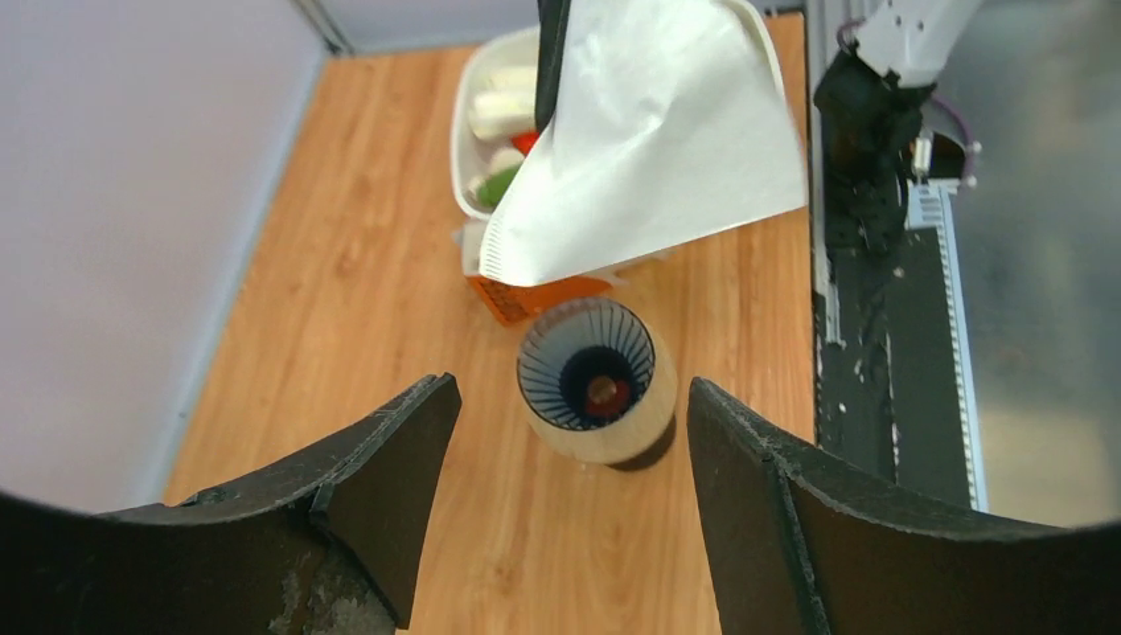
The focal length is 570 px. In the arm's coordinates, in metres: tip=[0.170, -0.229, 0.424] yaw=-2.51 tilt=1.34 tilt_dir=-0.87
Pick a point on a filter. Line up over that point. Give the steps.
Filter: pixel (596, 377)
Where the gripper would land: (688, 532)
Offset right in the picture ≈ -0.054 m
Offset up in the picture ≈ 0.107 m
Picture right, in the arm's axes = (cos(yaw), sin(yaw)) = (cos(-2.51), sin(-2.51)) = (-0.807, -0.590)
Picture up, in the arm's axes = (-sin(yaw), cos(yaw)) = (0.590, -0.807)
Move = offset right · picture right + offset up · picture up = -0.054 · (-0.807, -0.590) + 0.107 · (0.590, -0.807) = (0.107, -0.054) m
Goal = tip + move = (0.170, -0.229) + (0.107, -0.054) = (0.277, -0.283) m
Distance to move = √(0.107² + (-0.054)²) = 0.120 m
Already lined up (within 0.02 m)? 0.120 ≥ 0.02, so no
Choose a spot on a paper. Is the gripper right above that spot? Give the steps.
Paper: pixel (664, 162)
Where the gripper would land: (688, 532)
Offset right in the picture ≈ 0.030 m (measured in the arm's xy plane; from this camera angle, the point appears left of the landing spot)
Offset up in the picture ≈ 0.076 m
Picture right, in the arm's axes = (cos(yaw), sin(yaw)) = (cos(-2.51), sin(-2.51)) = (-0.807, -0.590)
Picture up, in the arm's axes = (-sin(yaw), cos(yaw)) = (0.590, -0.807)
Move = offset right · picture right + offset up · picture up = 0.030 · (-0.807, -0.590) + 0.076 · (0.590, -0.807) = (0.021, -0.079) m
Goal = tip + move = (0.170, -0.229) + (0.021, -0.079) = (0.191, -0.308) m
Distance to move = √(0.021² + (-0.079)²) = 0.082 m
Lined up (within 0.02 m)? 0.082 ≥ 0.02, so no
